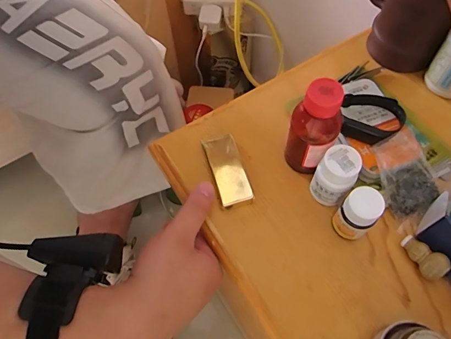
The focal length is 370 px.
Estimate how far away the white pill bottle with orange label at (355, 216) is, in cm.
32.1
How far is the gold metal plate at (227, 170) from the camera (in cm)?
37.0
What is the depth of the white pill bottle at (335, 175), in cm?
33.8
